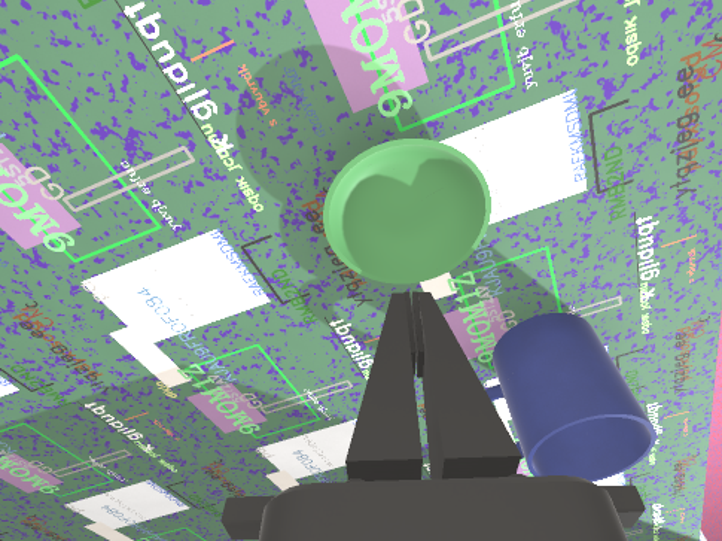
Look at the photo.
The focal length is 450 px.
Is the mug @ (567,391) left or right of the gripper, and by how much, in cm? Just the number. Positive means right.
10.1
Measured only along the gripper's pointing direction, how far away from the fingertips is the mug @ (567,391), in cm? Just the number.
4.1
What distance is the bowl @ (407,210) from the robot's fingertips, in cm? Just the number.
10.1
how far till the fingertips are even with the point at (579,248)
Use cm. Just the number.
10.7
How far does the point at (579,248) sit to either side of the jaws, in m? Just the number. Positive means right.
0.116
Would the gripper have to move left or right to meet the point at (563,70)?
right
